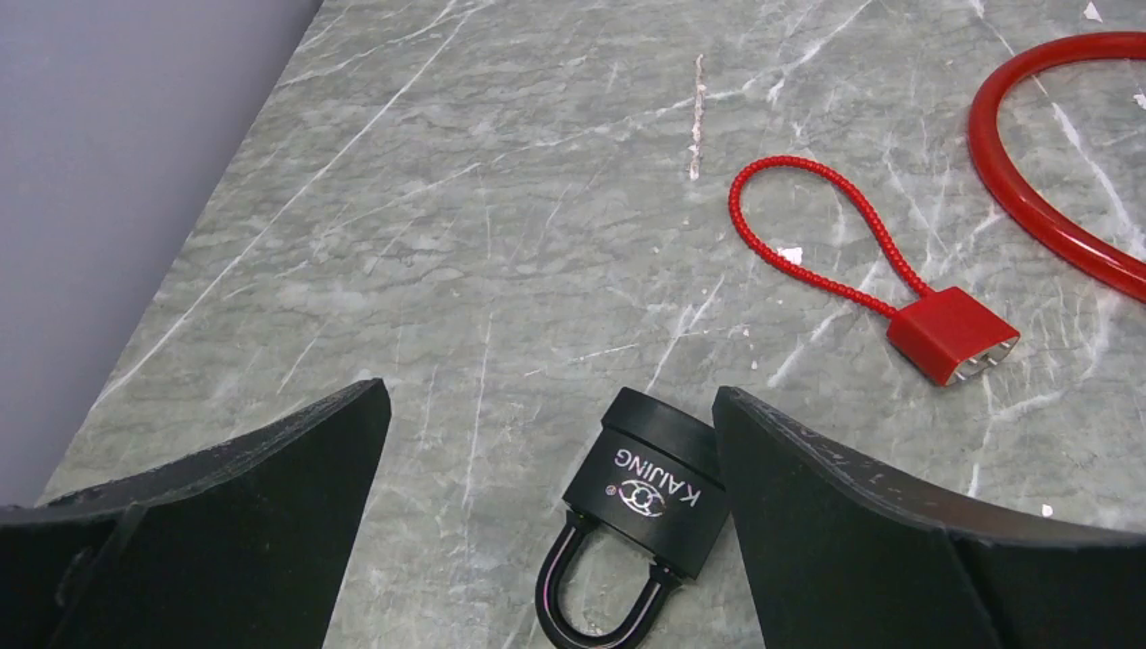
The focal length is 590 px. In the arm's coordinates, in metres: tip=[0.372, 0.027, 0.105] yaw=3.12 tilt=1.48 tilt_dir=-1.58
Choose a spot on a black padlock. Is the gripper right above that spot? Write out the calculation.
Black padlock: pixel (646, 487)
Spot straight below the gripper: (575, 485)
Offset right in the image ≈ 0.025 m
Offset up in the image ≈ -0.002 m
Image right, in the arm's axes = (cos(yaw), sin(yaw)) = (cos(3.12), sin(3.12)) = (-1.000, 0.022)
Image up, in the arm's axes = (-sin(yaw), cos(yaw)) = (-0.022, -1.000)
Move = offset right × image right + offset up × image up = 0.025 × (-1.000, 0.022) + (-0.002) × (-0.022, -1.000) = (-0.025, 0.003) m
New position = tip + move = (0.372, 0.027) + (-0.025, 0.003) = (0.347, 0.030) m
Distance to move = √((-0.025)² + 0.003²) = 0.025 m
Lined up (within 0.02 m)? 0.025 ≥ 0.02, so no
